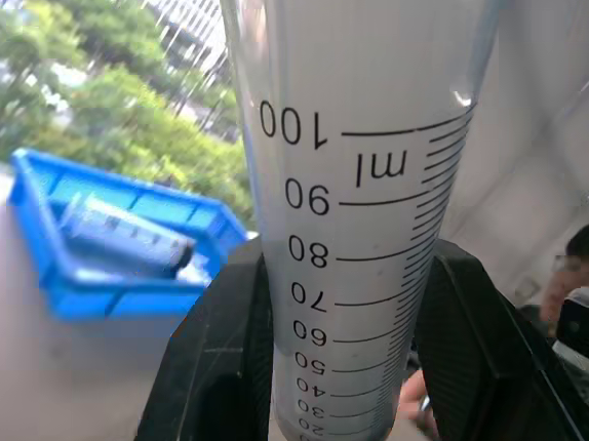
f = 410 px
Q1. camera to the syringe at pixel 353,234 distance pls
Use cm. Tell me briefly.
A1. The distance between the lens and the syringe at pixel 353,234 is 5.9 cm.

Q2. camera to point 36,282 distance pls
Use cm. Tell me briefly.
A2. The distance between the lens and point 36,282 is 45.5 cm.

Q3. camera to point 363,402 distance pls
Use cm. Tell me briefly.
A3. The distance between the lens and point 363,402 is 8.6 cm.

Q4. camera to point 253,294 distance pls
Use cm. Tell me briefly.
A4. The distance between the lens and point 253,294 is 6.6 cm.

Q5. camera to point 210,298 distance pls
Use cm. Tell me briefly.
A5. The distance between the lens and point 210,298 is 6.7 cm.

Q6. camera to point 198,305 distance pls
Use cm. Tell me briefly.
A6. The distance between the lens and point 198,305 is 6.7 cm.

